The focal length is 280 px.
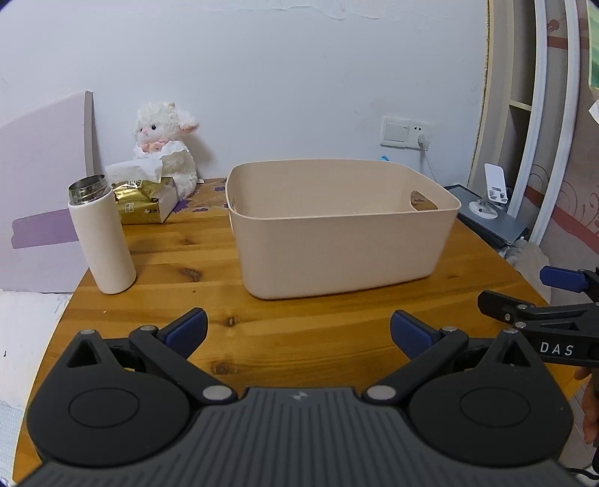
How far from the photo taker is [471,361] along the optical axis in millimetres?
80

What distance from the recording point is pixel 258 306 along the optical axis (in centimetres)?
32.5

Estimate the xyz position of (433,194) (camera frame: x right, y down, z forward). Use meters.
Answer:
(0.200, -0.075, 0.382)

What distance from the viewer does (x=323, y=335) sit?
291 millimetres

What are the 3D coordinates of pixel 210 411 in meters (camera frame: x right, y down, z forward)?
(-0.020, 0.037, 0.052)

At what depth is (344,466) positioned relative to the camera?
38mm

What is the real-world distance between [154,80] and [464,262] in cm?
76.7

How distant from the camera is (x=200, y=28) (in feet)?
1.580

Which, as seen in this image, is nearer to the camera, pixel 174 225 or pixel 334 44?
pixel 174 225

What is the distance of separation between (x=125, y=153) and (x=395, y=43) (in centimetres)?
77.7

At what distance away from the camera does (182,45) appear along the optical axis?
1.623 ft

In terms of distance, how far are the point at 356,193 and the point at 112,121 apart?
624 millimetres

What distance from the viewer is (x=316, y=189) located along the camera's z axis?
0.460 meters

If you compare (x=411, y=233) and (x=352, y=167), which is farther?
(x=352, y=167)

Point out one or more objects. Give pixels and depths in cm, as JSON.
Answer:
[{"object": "white flask", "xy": [101, 240], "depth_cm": 27.8}, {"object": "beige plastic bin", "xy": [337, 244], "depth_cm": 28.1}, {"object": "gold tissue pack", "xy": [144, 202], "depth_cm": 46.4}, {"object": "wooden tabletop", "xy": [209, 262], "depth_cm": 39.3}, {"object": "white plush lamb", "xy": [164, 150], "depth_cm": 50.8}]

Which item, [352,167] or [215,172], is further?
[215,172]

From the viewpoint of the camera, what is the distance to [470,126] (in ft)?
2.464

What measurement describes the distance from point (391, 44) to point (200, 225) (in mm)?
665
